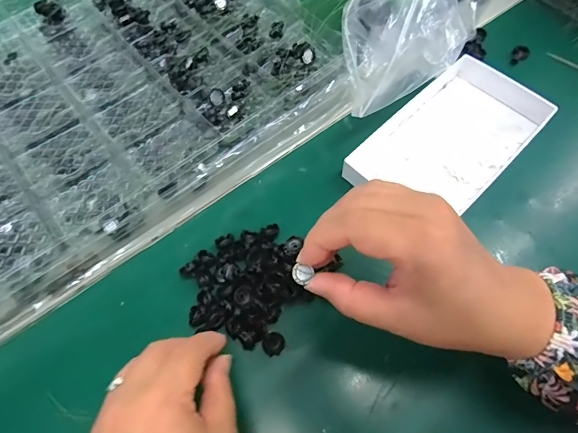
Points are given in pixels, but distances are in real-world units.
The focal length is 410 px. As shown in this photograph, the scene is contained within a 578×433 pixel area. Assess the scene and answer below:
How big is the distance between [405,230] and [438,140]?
21.9cm

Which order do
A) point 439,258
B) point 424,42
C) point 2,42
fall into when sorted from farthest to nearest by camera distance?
point 2,42 > point 424,42 > point 439,258

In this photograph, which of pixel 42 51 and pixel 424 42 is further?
pixel 42 51

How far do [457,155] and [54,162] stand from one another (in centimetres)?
35.0

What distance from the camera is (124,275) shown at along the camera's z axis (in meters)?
0.331

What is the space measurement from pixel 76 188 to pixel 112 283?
0.082m

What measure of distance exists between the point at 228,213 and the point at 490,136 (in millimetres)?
252

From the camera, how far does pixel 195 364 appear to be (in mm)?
226

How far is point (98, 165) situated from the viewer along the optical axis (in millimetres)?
340

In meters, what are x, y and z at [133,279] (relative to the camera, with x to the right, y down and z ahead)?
(-0.125, 0.051, 0.331)

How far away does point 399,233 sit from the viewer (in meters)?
0.190

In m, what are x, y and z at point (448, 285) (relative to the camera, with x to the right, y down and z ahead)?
(0.074, 0.032, 0.189)

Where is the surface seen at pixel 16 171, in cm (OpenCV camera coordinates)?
(-22.4, -3.7, 33.7)

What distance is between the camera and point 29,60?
1.355 ft

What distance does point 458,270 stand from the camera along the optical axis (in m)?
0.188

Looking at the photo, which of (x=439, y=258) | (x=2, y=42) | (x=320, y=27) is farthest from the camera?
(x=2, y=42)

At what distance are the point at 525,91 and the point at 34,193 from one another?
431 mm

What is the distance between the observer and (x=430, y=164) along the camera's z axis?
1.206ft

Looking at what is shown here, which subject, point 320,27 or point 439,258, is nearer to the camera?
point 439,258

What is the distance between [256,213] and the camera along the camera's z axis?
13.89 inches

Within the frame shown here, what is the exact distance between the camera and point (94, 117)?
0.367m

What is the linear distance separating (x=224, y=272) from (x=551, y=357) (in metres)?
0.217

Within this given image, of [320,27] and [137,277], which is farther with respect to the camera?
[320,27]
